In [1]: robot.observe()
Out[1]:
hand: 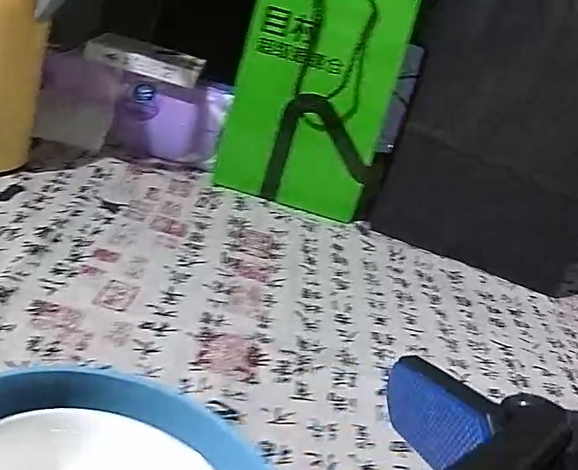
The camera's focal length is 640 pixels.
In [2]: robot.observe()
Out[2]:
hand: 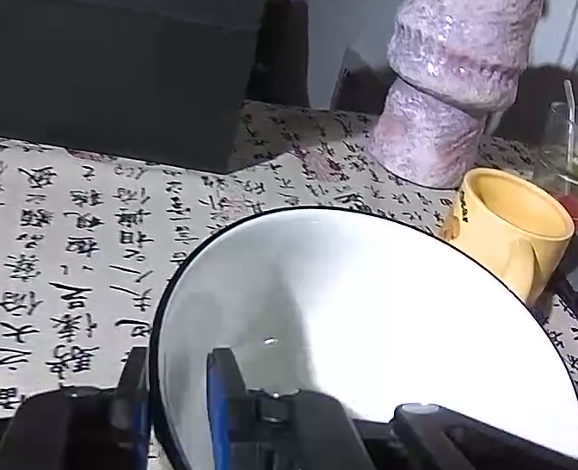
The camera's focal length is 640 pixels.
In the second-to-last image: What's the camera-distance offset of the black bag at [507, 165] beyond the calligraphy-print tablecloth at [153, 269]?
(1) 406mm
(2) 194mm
2
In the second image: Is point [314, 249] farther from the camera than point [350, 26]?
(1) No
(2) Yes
1
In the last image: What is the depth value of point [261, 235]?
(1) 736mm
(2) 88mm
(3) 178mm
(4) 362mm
3
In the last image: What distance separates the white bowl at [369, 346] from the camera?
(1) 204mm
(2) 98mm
1
